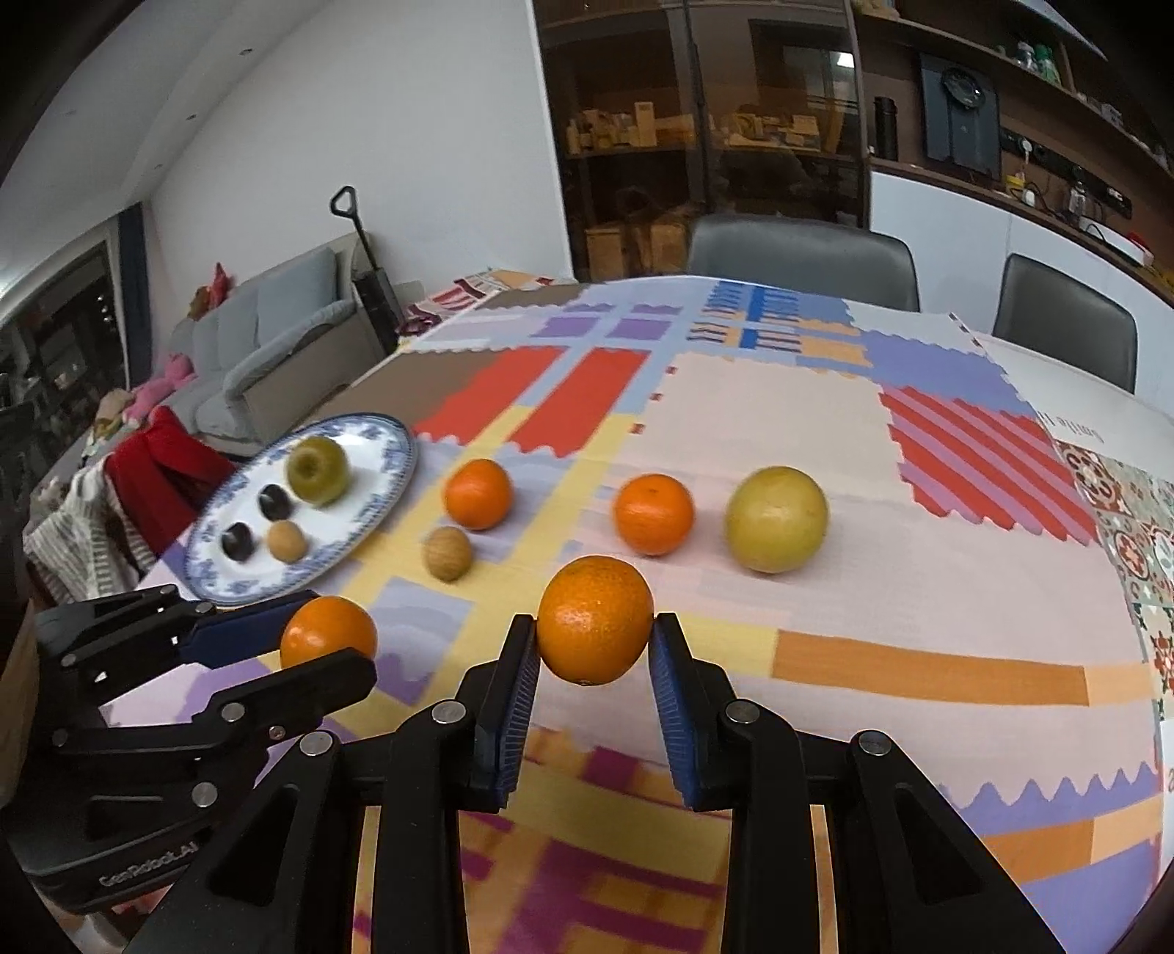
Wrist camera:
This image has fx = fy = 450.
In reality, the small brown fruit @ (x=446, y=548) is 27mm wide.
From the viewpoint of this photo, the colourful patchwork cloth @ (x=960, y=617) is 166mm away.
